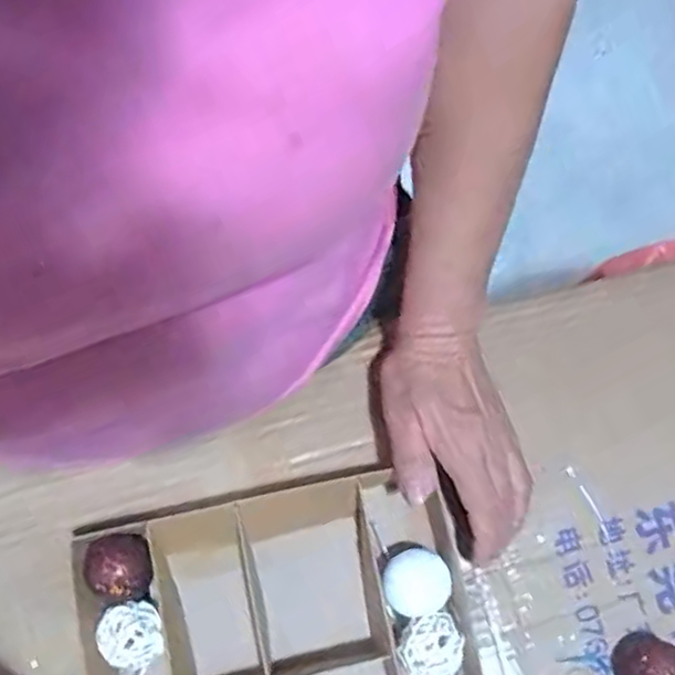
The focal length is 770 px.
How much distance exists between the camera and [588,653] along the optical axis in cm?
43.3

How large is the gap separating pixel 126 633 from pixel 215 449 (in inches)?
4.73

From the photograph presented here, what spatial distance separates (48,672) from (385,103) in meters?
0.362

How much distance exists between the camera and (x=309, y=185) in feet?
0.753

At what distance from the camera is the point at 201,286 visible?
238 millimetres

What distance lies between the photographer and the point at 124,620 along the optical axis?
1.324 ft

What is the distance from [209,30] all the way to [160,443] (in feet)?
0.909

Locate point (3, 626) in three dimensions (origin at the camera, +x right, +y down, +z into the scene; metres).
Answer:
(-0.194, 0.170, 0.430)

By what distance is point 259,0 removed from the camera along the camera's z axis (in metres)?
0.204

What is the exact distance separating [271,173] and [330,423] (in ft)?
0.883

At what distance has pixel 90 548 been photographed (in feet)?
1.344

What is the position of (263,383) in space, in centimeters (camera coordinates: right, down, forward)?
(-3.9, 2.9, 41.8)

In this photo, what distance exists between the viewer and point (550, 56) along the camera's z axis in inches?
15.46

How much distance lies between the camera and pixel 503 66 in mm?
388

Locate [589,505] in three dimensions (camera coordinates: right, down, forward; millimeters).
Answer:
(156, 106, 462)

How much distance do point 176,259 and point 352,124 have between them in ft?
0.204

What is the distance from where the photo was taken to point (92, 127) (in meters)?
0.195

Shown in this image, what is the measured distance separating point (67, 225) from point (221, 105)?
49mm
